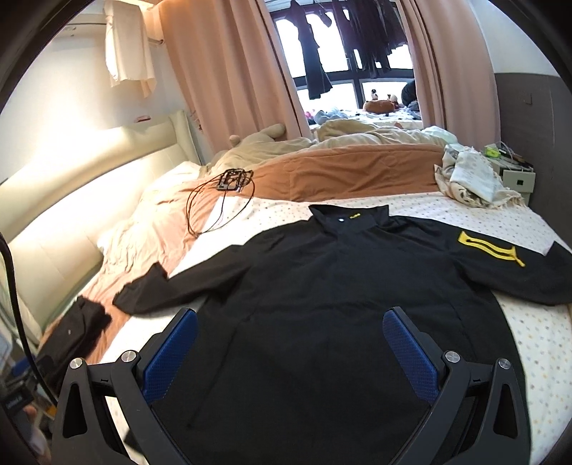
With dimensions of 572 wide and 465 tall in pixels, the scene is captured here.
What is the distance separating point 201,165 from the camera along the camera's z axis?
1.571 meters

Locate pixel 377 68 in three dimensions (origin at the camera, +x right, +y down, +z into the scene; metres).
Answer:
(0.796, -1.604, 1.377)

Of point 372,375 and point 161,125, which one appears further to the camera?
point 161,125

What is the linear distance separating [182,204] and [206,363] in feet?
2.386

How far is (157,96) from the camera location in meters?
1.197

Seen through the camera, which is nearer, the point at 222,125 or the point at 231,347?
the point at 231,347

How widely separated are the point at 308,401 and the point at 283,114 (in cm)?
154.8

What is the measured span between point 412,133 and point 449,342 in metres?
0.890

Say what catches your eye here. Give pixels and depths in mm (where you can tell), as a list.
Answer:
- orange blanket (343, 172): 765 mm
- crumpled pale cloth (472, 175): 537 mm
- yellow emblem (490, 247)
- dotted sheet (536, 343)

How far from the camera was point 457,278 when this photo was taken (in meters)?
0.317

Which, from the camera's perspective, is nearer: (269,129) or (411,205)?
(411,205)

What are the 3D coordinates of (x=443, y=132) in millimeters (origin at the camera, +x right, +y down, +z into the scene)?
(828, -610, 851)

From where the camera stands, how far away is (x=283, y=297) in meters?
0.399

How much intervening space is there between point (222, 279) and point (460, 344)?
0.445 meters

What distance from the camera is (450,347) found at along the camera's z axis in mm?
220

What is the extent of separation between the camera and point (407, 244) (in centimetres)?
44.1

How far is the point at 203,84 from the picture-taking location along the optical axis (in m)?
1.246

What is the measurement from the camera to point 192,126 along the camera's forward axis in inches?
57.33
